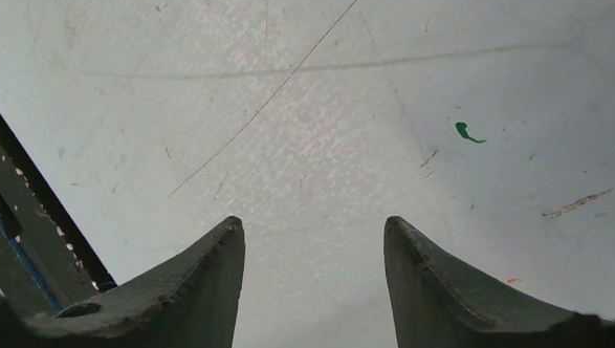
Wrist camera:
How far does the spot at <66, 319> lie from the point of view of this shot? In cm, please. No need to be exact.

7 cm.

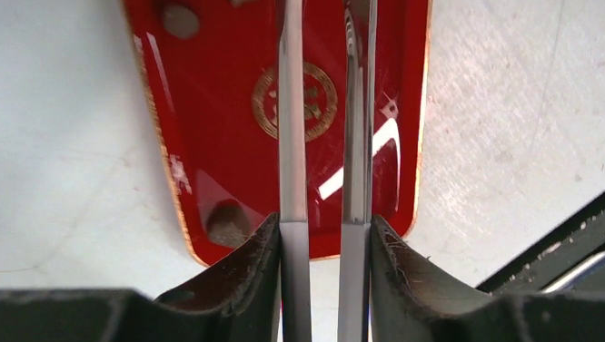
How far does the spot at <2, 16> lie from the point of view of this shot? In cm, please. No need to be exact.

22 cm.

